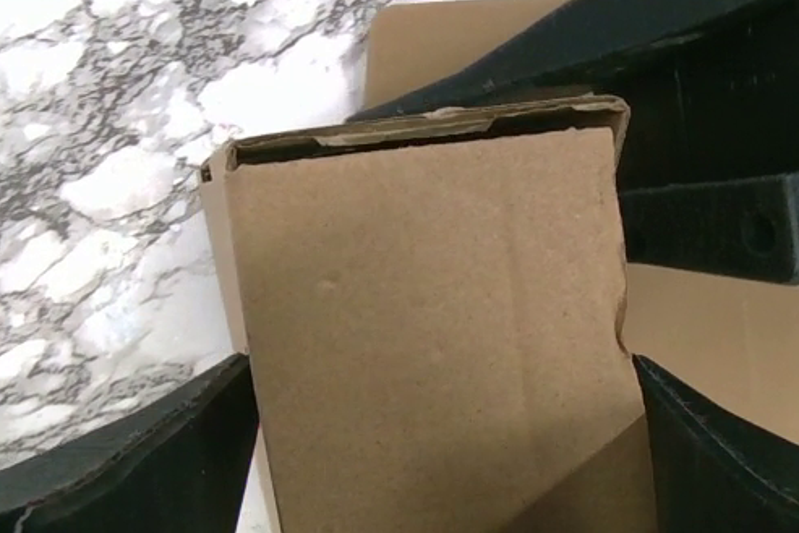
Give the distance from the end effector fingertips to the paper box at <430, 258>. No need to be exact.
Around 5 cm

